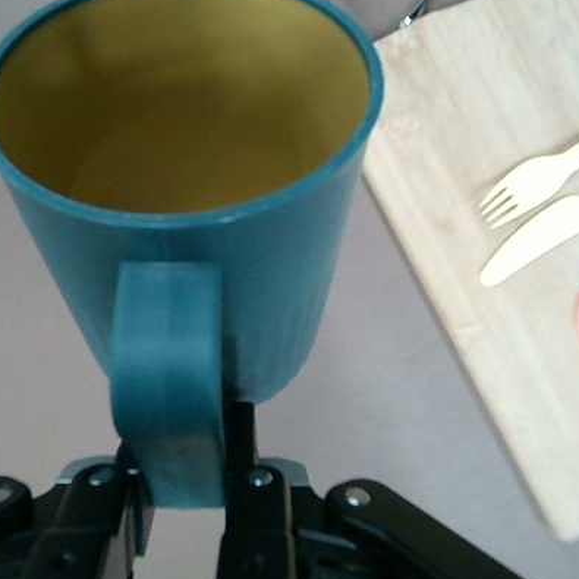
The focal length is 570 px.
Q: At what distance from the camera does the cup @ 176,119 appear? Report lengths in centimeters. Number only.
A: 16.3
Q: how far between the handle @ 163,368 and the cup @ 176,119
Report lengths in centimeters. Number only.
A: 9.1
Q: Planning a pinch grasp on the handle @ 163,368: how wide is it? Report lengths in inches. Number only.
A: 0.7
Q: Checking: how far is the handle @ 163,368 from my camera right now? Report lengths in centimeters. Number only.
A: 9.1
